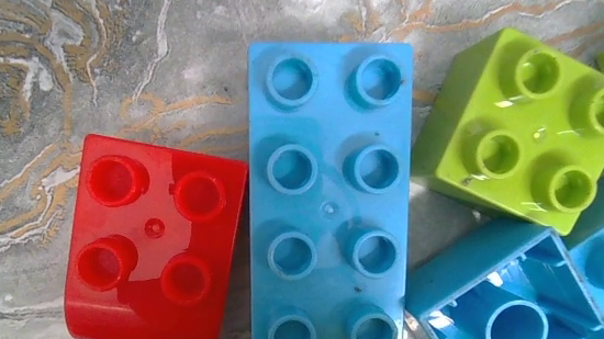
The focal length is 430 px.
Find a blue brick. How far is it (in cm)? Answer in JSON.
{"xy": [330, 104], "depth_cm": 8.2}
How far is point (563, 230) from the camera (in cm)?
8.7
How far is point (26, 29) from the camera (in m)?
0.095
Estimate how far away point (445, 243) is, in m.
0.105
